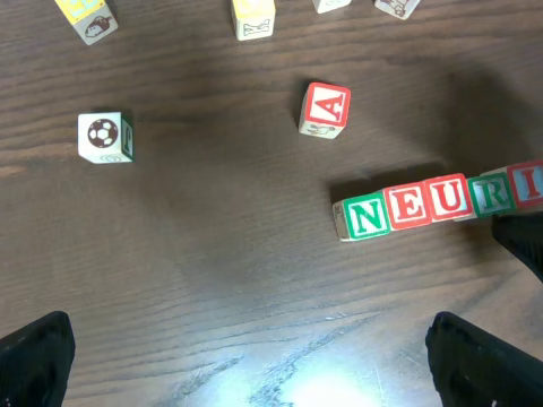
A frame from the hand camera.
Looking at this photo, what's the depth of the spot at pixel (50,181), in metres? 0.271 metres.
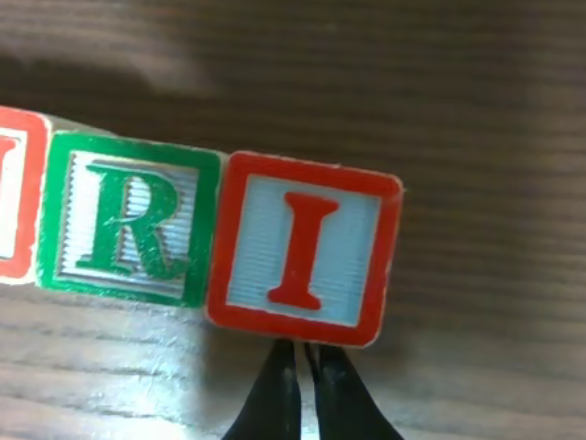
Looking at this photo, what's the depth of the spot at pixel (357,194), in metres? 0.071 metres.
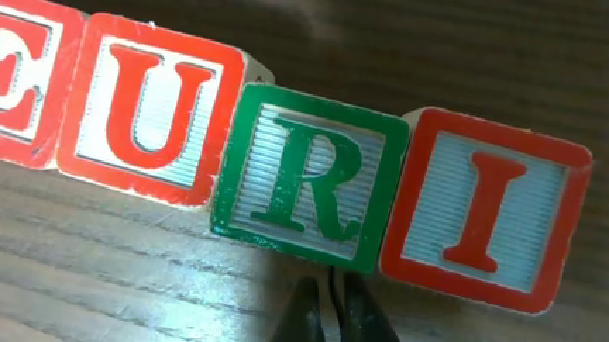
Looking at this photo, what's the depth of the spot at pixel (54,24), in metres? 0.082 metres.
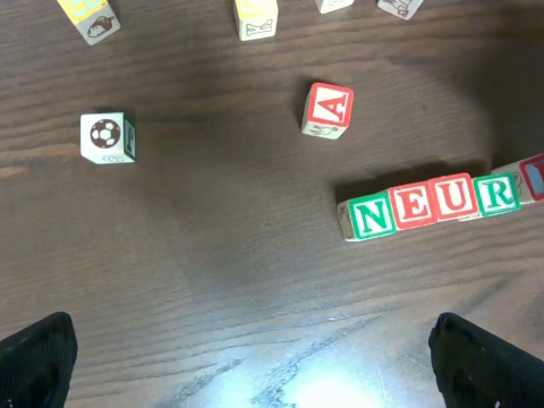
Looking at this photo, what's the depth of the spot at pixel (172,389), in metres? 0.261 metres.
